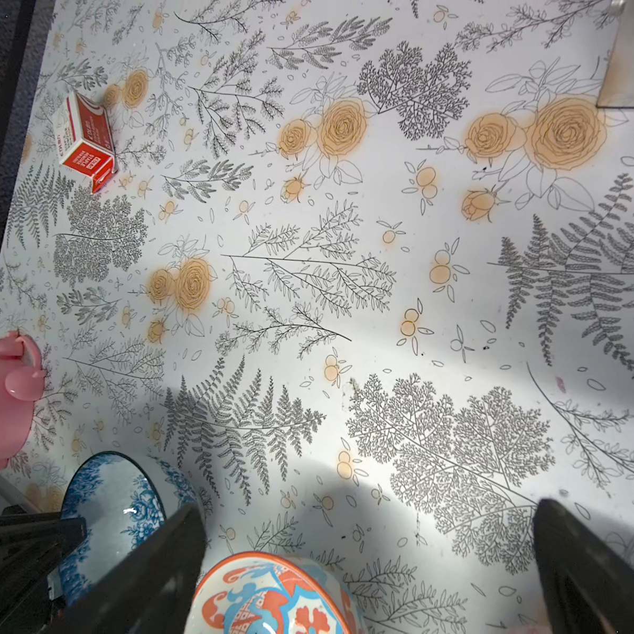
fingertips to the blue-white floral bowl at [112, 496]: 10.9 inches.
sideways alignment to the small red-and-white box at [84, 143]: 10.9 inches to the left.
Camera frame vertical offset sign from the gripper axis for the small red-and-white box at [84, 143]: Up.
fingertips to the small red-and-white box at [84, 143] along approach axis: 12.4 inches.
